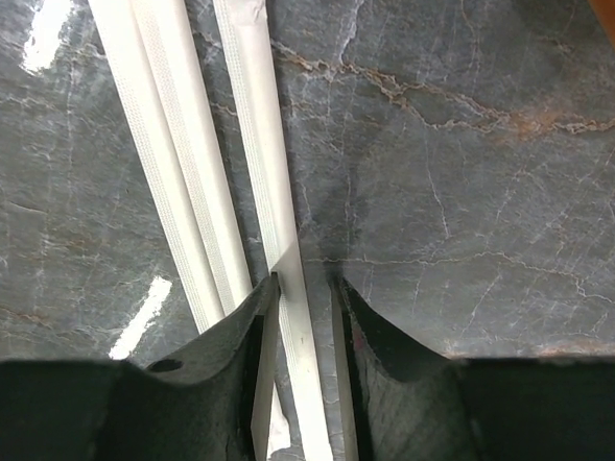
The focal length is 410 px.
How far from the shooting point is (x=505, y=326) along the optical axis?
170 millimetres

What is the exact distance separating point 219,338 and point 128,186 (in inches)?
2.59

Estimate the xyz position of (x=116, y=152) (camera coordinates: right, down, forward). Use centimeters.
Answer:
(-5.8, -2.3, 12.2)

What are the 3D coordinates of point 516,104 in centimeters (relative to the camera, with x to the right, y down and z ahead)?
(6.2, -3.7, 12.0)

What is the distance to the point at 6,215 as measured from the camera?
13.2cm

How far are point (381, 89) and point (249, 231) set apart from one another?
0.062m

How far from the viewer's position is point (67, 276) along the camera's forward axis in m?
0.146

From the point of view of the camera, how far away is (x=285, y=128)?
121 mm

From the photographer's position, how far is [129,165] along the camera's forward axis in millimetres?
125

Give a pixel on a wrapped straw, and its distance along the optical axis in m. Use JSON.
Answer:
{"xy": [257, 135], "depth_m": 0.120}

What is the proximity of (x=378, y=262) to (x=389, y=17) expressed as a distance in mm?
80

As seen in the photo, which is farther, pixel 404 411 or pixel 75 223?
pixel 75 223

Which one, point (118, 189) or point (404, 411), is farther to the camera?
point (118, 189)

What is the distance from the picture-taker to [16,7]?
10.1 cm

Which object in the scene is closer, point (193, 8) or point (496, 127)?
point (193, 8)

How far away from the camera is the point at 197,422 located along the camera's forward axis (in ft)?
0.166

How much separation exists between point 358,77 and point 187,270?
87mm

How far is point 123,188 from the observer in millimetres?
129
